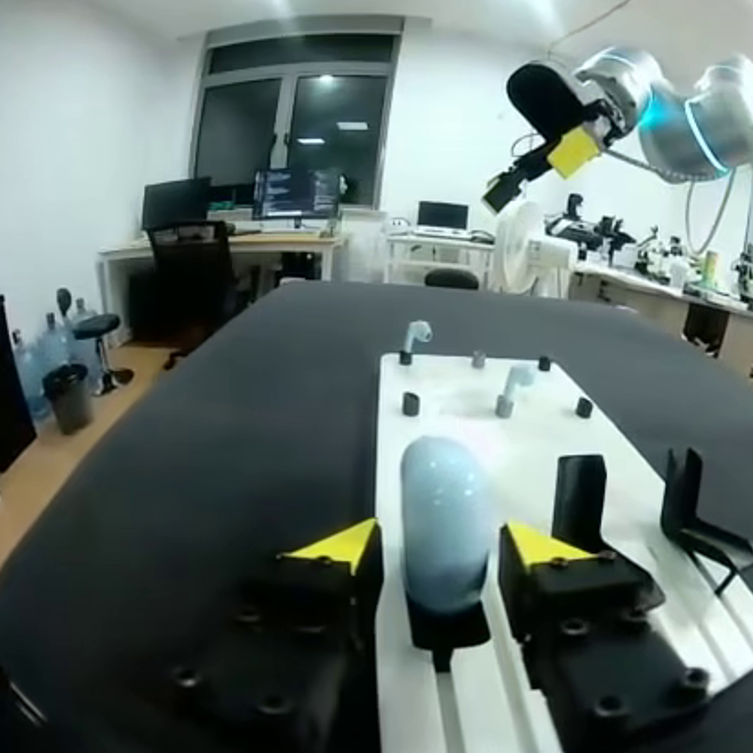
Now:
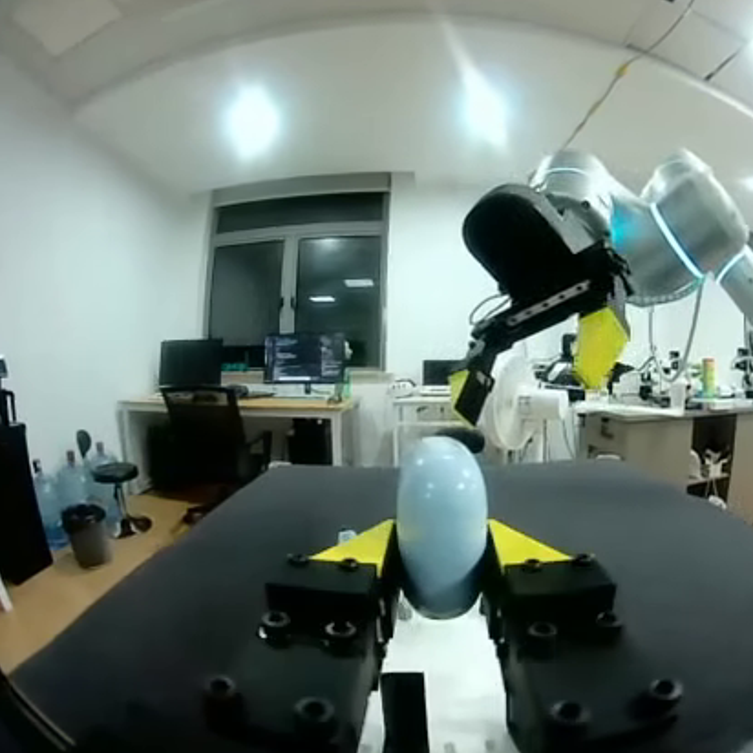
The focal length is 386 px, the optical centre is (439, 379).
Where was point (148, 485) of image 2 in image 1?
[129, 335]
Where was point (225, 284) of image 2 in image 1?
[215, 123]
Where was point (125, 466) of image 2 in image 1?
[106, 318]
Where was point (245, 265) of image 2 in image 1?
[238, 105]
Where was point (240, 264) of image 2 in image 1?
[232, 103]
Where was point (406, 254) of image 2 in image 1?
[412, 98]
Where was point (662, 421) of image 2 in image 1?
[660, 296]
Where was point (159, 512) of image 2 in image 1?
[141, 362]
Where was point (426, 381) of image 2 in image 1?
[421, 221]
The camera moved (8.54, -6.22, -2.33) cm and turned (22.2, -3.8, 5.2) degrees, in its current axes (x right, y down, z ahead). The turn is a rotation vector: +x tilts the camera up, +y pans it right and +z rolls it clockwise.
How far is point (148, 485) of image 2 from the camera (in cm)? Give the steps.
Match in image 1: (129, 335)
Lens distortion: too large to triangulate
Estimated depth ≈ 207.3 cm
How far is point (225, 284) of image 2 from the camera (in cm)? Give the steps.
Match in image 1: (215, 123)
Lens distortion: too large to triangulate
Estimated depth ≈ 272.1 cm
